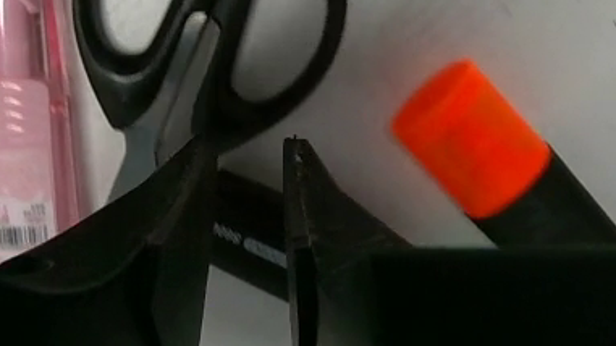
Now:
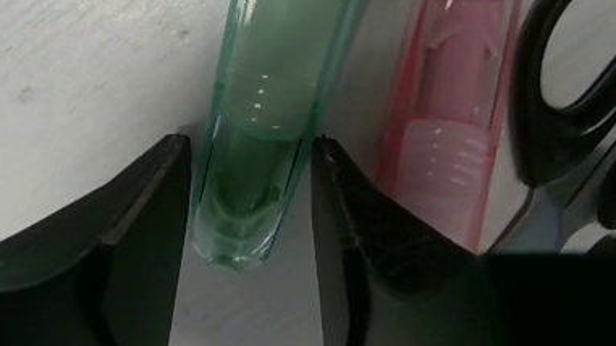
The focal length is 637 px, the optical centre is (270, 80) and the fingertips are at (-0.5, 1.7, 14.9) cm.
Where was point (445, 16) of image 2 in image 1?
out of view
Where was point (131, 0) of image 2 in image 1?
out of view
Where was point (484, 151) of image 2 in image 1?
[48, 102]
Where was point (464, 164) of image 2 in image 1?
[32, 116]
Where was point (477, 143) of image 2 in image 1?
[40, 95]
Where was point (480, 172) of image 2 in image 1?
[50, 122]
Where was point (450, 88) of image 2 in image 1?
[4, 47]
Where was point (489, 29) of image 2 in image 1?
out of view
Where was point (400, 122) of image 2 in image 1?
out of view
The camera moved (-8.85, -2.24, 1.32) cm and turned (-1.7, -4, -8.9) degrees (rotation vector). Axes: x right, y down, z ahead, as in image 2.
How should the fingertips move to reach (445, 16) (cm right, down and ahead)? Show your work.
Match in image 1: out of view, so can't triangulate
Estimated depth ≈ 13.4 cm
Right of the camera = (x − centre x) × depth / focal length = (445 − 270) × 13.4 / 637 = 3.7 cm
Down from the camera = (y − centre y) × depth / focal length = (16 − 80) × 13.4 / 637 = -1.3 cm
From the fingertips = (right, down, depth) − fingertips = (3.7, -1.3, 13.4) − (-0.5, 1.7, 14.9) = (4.2, -3.0, -1.5) cm
If I closed now, would that point be between the fingertips? no
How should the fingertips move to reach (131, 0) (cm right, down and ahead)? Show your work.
Match in image 1: out of view, so can't triangulate
Estimated depth ≈ 14.4 cm
Right of the camera = (x − centre x) × depth / focal length = (131 − 270) × 14.4 / 637 = -3.1 cm
Down from the camera = (y − centre y) × depth / focal length = (0 − 80) × 14.4 / 637 = -1.8 cm
From the fingertips = (right, down, depth) − fingertips = (-3.1, -1.8, 14.4) − (-0.5, 1.7, 14.9) = (-2.6, -3.5, -0.5) cm
If I closed now, would that point be between the fingertips? no
